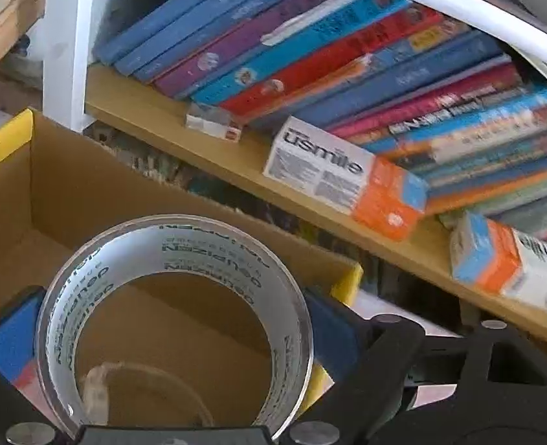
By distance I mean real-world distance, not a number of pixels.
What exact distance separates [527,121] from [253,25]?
265 millimetres

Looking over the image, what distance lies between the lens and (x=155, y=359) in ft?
1.062

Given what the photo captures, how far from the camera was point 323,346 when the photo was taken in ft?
0.410

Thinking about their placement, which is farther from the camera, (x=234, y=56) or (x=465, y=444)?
(x=234, y=56)

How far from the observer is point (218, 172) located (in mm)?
431

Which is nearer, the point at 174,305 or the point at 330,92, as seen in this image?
the point at 174,305

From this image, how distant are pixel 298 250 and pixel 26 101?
399 mm

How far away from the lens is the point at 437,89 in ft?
1.290

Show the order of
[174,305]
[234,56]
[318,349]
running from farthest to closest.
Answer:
1. [234,56]
2. [174,305]
3. [318,349]

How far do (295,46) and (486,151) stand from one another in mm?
202

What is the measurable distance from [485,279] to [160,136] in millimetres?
330

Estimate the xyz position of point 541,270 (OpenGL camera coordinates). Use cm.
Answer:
(25.6, -4.9, -40.6)

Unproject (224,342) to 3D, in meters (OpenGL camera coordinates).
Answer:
(-0.034, -0.089, -0.350)

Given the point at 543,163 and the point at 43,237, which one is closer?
the point at 43,237

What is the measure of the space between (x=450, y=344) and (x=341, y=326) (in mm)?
31

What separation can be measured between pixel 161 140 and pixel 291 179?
125 mm

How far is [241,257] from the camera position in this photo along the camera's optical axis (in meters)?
0.150

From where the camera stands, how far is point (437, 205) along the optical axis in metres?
0.445

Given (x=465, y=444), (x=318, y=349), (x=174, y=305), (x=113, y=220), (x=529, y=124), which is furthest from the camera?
(x=529, y=124)

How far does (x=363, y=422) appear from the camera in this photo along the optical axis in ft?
0.213

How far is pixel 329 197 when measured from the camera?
426 mm

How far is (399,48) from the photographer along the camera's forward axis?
1.268 feet

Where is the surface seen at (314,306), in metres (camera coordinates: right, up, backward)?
(0.012, -0.023, -0.133)
